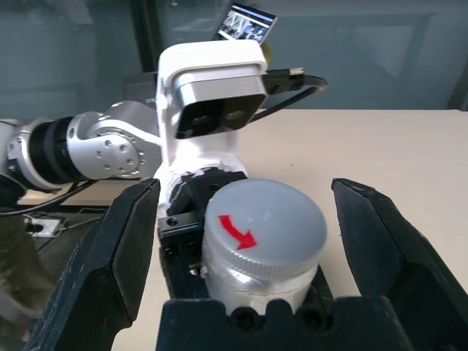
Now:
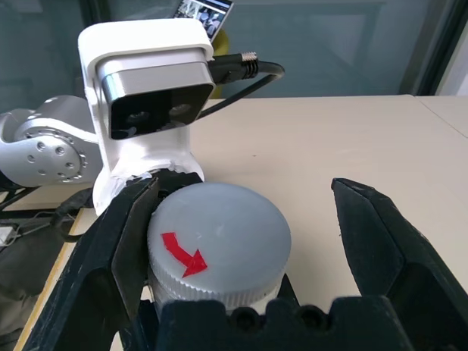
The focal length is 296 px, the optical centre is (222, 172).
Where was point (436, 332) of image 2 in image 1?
on the gripper
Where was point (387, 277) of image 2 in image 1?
on the gripper
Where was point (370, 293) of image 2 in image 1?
on the gripper
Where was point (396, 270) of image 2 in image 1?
on the gripper
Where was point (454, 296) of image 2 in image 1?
on the gripper
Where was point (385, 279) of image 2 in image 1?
on the gripper
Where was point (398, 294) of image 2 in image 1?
on the gripper
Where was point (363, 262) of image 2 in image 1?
on the gripper
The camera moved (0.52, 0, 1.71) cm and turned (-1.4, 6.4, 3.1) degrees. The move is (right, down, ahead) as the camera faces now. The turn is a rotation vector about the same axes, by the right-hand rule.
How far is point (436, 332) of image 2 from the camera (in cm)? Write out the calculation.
Same point in image 1: it moves with the camera, so can't triangulate
Depth ≈ 6.9 cm
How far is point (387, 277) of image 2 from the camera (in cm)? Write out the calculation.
Same point in image 1: it moves with the camera, so can't triangulate
Depth ≈ 8.2 cm
